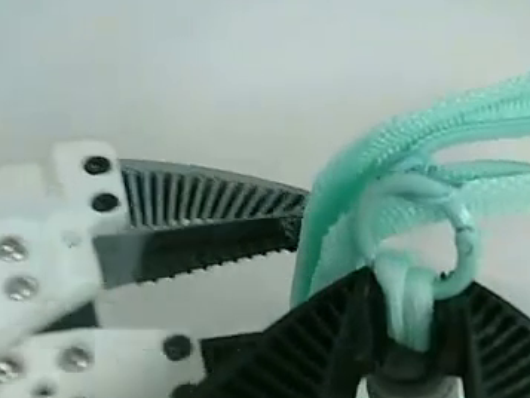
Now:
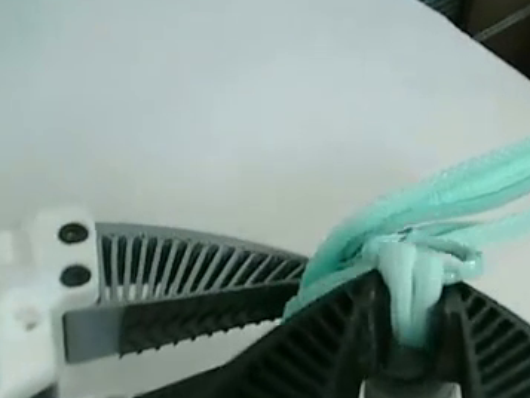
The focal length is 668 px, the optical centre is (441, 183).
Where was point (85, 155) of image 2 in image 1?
[100, 85]
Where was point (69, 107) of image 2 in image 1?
[80, 35]
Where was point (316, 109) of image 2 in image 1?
[341, 30]
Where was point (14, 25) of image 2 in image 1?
out of view
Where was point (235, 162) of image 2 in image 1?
[257, 89]
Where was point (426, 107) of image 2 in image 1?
[459, 25]
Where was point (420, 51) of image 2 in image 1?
out of view
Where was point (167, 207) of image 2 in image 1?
[189, 138]
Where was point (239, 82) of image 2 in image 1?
[258, 3]
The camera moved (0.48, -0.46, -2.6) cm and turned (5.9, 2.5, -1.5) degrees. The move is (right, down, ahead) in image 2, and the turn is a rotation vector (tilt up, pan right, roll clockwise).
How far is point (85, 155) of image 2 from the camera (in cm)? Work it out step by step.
Match in image 1: (100, 85)
Lens distortion: small
With the camera's turn undone = (100, 85) rotated by (-5.9, -2.5, 1.5) degrees = (68, 144)
Disparity in x = 68 - 85 = -17 px
Pixels from centre = 68 - 441 = -373 px
Depth = (focal length × move right - pixels from centre × move ahead) / disparity = (668 × 0.48 - (-373) × (-2.6)) / (-17) = (320.64 - 969.8) / (-17) = -649.16 / (-17) = 38.2 cm
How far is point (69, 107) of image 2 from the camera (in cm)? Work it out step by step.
Match in image 1: (80, 35)
Lens distortion: small
With the camera's turn undone = (80, 35) rotated by (-5.9, -2.5, 1.5) degrees = (52, 93)
Disparity in x = 52 - 69 = -17 px
Pixels from centre = 52 - 441 = -389 px
Depth = (focal length × move right - pixels from centre × move ahead) / disparity = (668 × 0.48 - (-389) × (-2.6)) / (-17) = (320.64 - 1011.4) / (-17) = -690.76 / (-17) = 40.6 cm
